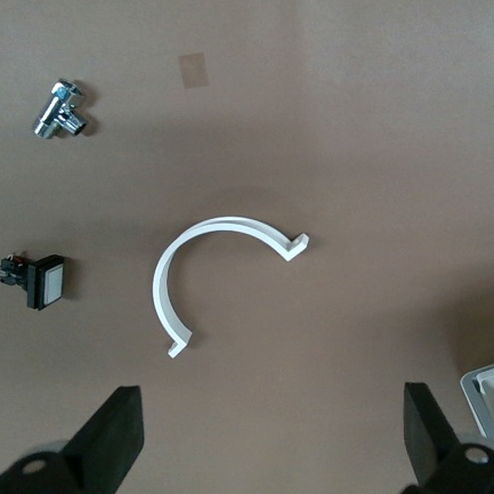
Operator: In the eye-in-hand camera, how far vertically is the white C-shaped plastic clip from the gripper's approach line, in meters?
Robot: 0.014 metres up
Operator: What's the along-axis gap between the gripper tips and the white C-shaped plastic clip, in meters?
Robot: 0.279 metres
